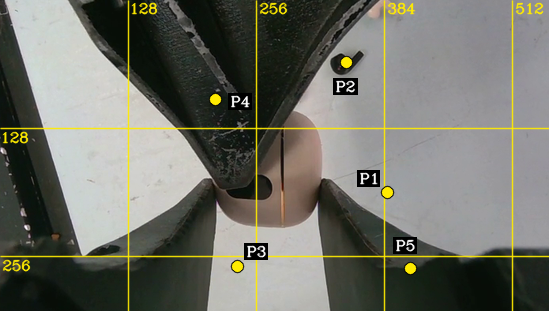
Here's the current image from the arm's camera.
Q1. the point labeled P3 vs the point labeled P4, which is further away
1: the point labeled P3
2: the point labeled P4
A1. 1

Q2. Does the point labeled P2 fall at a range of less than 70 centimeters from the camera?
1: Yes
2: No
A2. 1

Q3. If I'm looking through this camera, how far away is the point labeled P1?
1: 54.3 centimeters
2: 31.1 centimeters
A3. 2

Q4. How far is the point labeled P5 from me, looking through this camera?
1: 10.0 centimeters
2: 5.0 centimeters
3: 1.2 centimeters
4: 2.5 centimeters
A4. 2

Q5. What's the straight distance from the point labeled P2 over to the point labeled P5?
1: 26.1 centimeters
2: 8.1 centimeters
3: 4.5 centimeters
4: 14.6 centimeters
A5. 1

